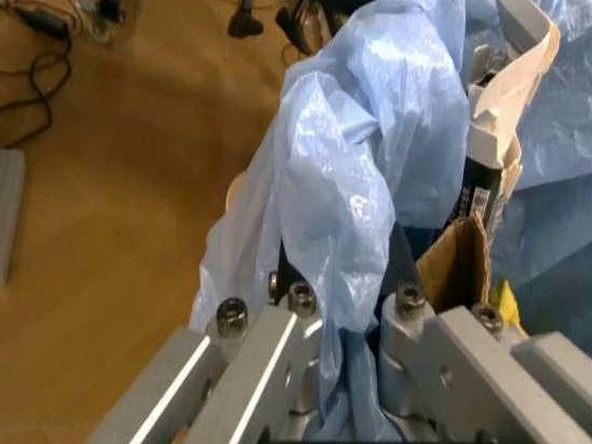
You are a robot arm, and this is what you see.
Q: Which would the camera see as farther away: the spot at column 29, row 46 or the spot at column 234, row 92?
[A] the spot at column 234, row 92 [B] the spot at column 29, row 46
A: [A]
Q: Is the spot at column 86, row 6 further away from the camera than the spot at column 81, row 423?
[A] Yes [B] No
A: [A]
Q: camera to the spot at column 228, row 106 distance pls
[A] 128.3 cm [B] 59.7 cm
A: [A]
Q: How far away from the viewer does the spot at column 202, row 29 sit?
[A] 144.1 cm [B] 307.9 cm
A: [A]
